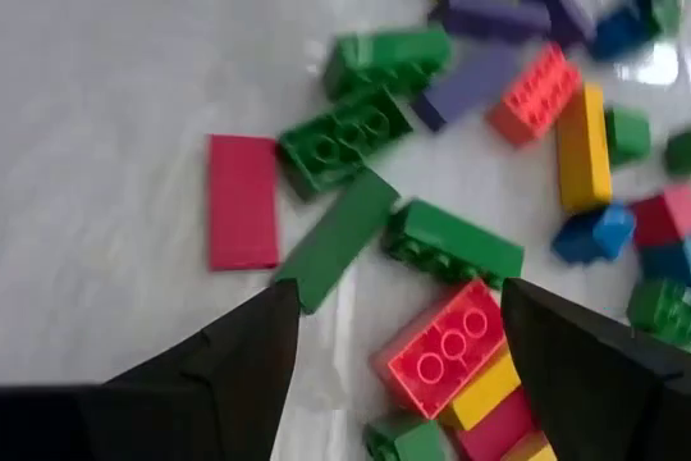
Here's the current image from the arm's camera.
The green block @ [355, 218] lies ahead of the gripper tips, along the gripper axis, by 95 millimetres.
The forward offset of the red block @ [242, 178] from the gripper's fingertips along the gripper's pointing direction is 89 millimetres.
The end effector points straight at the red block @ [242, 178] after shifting 62 millimetres left and 12 millimetres up.
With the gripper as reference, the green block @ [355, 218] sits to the left.
